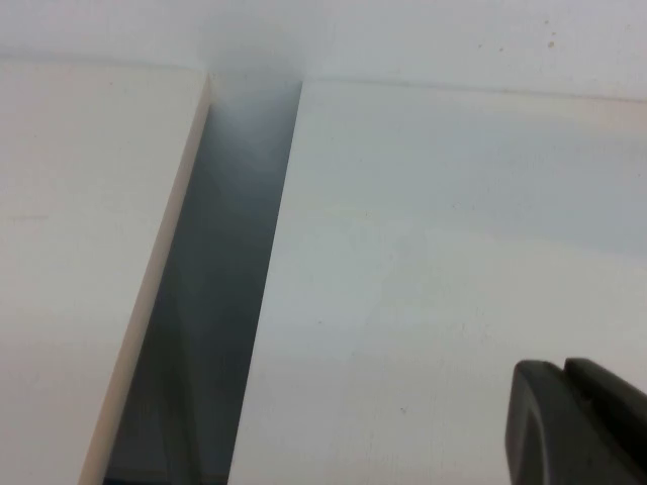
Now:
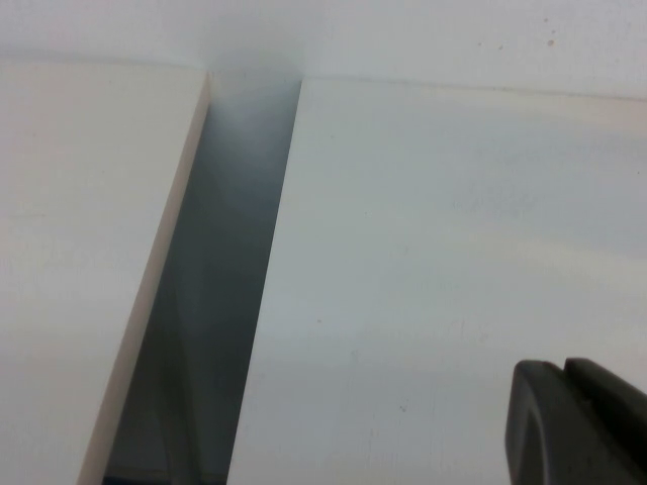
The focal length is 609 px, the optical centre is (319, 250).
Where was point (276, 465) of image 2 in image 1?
[276, 466]
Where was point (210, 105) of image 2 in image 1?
[211, 107]
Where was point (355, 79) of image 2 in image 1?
[355, 81]
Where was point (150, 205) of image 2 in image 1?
[150, 207]
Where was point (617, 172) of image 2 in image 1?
[618, 173]
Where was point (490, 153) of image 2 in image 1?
[491, 154]
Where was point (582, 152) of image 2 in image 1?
[583, 153]
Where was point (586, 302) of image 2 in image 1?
[587, 303]
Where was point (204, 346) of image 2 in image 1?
[205, 348]
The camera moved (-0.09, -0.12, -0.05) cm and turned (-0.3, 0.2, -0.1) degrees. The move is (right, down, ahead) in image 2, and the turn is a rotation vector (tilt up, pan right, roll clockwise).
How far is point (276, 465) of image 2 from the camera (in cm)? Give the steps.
Same point in image 1: (276, 466)
Lens distortion: small
Corrected for the turn = (276, 466) rotated by (0.3, -0.2, 0.1) degrees = (274, 462)
Parallax in y = 462 - 465 = -3 px, too small to triangulate
Estimated depth ≈ 27.5 cm
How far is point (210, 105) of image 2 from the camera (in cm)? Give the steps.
Same point in image 1: (211, 107)
Lens distortion: small
Corrected for the turn = (211, 107) rotated by (0.3, -0.2, 0.1) degrees = (209, 103)
Parallax in y = 103 - 105 = -2 px, too small to triangulate
Estimated depth ≈ 65.9 cm
